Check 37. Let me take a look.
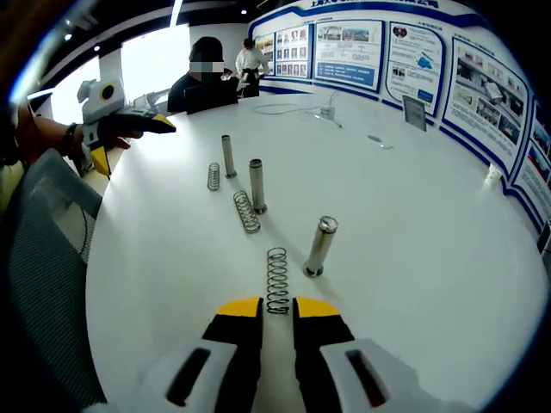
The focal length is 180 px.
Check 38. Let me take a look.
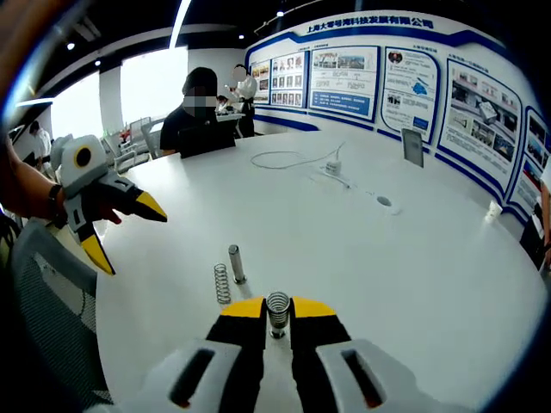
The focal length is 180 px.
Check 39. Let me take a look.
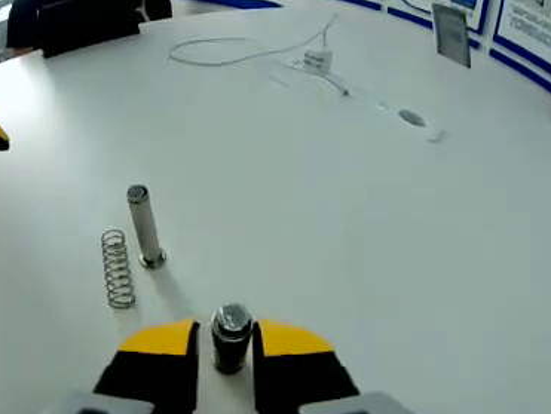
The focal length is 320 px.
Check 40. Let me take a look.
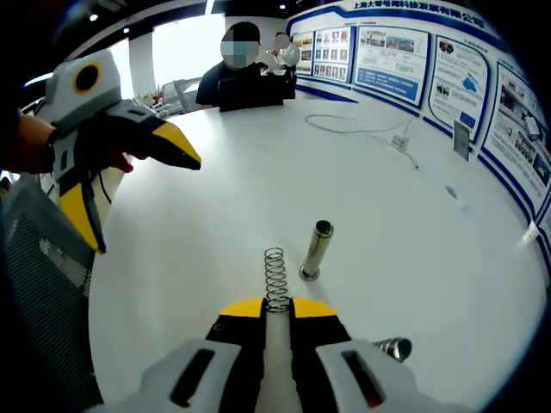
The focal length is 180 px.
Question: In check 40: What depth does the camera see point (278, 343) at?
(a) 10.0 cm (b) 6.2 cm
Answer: a

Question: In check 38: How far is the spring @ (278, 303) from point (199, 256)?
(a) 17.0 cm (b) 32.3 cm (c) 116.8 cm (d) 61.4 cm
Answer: a

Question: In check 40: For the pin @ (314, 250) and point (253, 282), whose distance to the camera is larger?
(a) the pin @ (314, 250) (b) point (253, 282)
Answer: b

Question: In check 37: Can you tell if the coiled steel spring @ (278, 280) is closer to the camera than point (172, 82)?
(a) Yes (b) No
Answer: a

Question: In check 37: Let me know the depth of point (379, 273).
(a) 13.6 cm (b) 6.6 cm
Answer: a

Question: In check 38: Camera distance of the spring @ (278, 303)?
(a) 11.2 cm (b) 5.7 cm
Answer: a

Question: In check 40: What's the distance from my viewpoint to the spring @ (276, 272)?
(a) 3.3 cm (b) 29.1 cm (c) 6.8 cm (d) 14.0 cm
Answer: d

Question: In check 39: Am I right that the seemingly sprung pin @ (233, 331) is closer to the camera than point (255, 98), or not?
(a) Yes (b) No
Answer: a

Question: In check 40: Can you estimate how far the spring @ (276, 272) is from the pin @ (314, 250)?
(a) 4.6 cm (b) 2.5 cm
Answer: a

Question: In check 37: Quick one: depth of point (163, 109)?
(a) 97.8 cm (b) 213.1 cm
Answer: a

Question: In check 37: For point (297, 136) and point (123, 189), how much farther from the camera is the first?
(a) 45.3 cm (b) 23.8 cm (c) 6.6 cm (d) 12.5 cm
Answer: d

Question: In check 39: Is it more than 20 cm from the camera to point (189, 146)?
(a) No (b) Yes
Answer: b

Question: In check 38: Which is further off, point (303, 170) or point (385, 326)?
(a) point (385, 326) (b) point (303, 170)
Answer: b

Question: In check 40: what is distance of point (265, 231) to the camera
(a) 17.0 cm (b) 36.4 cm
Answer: a

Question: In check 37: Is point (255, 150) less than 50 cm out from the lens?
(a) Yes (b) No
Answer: a

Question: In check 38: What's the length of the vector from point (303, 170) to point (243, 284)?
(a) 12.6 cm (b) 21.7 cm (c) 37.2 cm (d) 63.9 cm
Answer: c

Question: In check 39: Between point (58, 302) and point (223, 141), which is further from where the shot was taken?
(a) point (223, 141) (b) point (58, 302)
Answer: a

